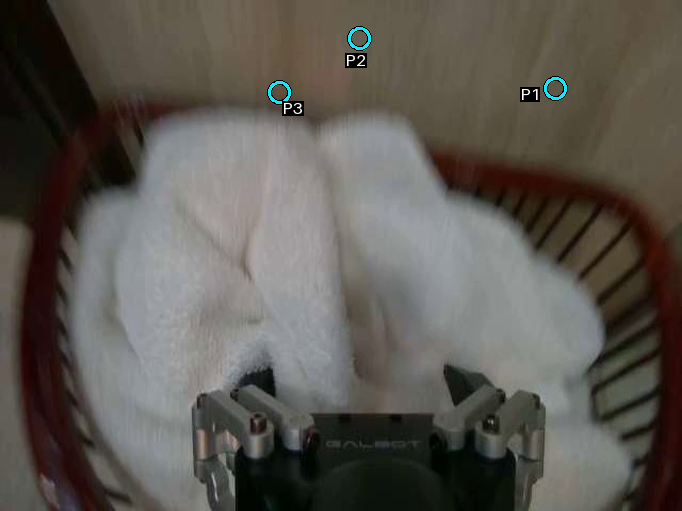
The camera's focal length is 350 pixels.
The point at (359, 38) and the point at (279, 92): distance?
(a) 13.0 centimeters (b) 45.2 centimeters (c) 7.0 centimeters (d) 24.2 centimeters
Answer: (c)
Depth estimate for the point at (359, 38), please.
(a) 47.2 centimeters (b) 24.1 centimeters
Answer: (b)
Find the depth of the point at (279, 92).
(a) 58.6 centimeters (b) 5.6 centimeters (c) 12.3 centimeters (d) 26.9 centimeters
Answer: (d)
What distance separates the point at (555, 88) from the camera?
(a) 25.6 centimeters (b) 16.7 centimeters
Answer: (a)
